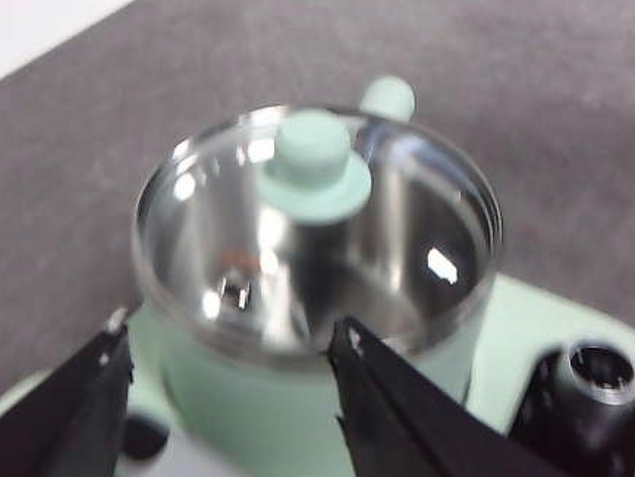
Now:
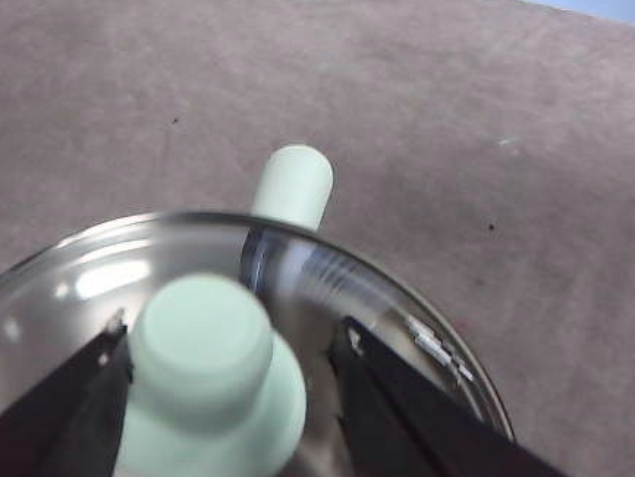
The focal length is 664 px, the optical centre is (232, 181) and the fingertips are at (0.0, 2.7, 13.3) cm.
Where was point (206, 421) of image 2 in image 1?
[310, 180]
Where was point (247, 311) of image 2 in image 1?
[336, 127]
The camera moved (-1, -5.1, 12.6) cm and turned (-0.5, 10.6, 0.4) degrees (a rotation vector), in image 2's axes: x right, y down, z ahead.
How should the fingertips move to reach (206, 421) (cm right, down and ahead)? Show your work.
Match in image 1: (310, 180)
Lens distortion: small
Corrected for the turn = (310, 180) rotated by (0.5, -10.6, -0.4) degrees = (187, 174)
Disparity in y = 174 − 421 = -247 px
Pixels from centre = 174 − 181 = -7 px
Depth = (focal length × move down − pixels from centre × move ahead) / disparity = (664 × (-5.1) − (-7) × 12.6) / (-247) = (-3386.4 − (-88.2)) / (-247) = -3298.2 / (-247) = 13.4 cm
Right of the camera = (x − centre x) × depth / focal length = (206 − 232) × 13.4 / 664 = -0.5 cm
Down from the camera = (y − centre y) × depth / focal length = (421 − 181) × 13.4 / 664 = 4.8 cm
Offset = (right, down, depth) − fingertips = (-0.5, 4.8, 13.4) − (0.0, 2.7, 13.3) = (-0.5, 2.1, 0.1) cm
Between the fingers? no
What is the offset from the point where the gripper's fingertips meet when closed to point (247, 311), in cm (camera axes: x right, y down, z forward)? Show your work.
Match in image 1: (336, 127)
Lens distortion: small
Corrected for the turn = (336, 127) rotated by (0.5, -10.6, -0.4) degrees = (212, 122)
Disparity in y = 122 − 311 = -189 px
Pixels from centre = 122 − 181 = -59 px
Depth = (focal length × move down − pixels from centre × move ahead) / disparity = (664 × (-5.1) − (-59) × 12.6) / (-189) = (-3386.4 − (-743.4)) / (-189) = -2643 / (-189) = 14.0 cm
Right of the camera = (x − centre x) × depth / focal length = (247 − 232) × 14.0 / 664 = 0.3 cm
Down from the camera = (y − centre y) × depth / focal length = (311 − 181) × 14.0 / 664 = 2.7 cm
Offset = (right, down, depth) − fingertips = (0.3, 2.7, 14.0) − (0.0, 2.7, 13.3) = (0.3, 0.0, 0.7) cm
Between the fingers? maybe
